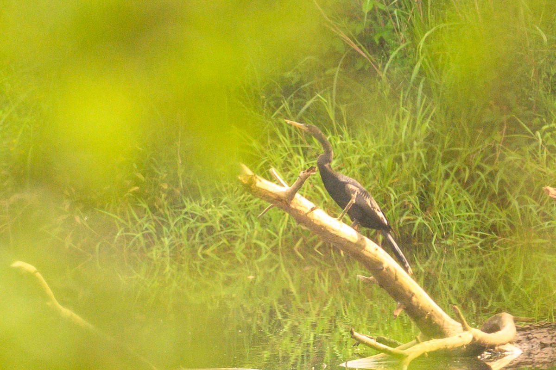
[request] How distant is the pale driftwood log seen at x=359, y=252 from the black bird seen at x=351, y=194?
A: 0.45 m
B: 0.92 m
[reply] B
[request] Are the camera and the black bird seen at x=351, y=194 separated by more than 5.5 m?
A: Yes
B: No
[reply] B
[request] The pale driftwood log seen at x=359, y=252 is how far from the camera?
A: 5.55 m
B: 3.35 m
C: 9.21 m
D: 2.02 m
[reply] B
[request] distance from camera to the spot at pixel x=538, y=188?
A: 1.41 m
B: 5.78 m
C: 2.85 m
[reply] B
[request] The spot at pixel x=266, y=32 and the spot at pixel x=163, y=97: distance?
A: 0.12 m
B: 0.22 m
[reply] B
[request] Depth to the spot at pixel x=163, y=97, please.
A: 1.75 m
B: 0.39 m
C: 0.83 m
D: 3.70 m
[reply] A
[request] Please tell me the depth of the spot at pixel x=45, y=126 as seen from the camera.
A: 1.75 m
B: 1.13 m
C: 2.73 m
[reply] A
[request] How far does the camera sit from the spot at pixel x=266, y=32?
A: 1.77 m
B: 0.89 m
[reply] A
